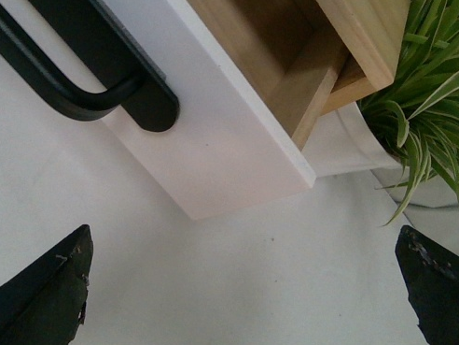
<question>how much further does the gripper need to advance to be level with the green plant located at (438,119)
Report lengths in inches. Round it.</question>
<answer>10 inches</answer>
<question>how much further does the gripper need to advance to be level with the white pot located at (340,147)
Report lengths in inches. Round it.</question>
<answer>11 inches</answer>
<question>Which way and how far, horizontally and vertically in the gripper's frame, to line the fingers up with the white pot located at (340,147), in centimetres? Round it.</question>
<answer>right: 13 centimetres / down: 12 centimetres</answer>
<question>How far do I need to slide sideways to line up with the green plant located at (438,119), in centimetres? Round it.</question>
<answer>right: 21 centimetres</answer>
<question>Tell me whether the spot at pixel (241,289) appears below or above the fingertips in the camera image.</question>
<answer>below</answer>
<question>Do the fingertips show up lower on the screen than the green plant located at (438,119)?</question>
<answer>yes</answer>
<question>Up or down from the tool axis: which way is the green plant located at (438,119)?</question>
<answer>down</answer>
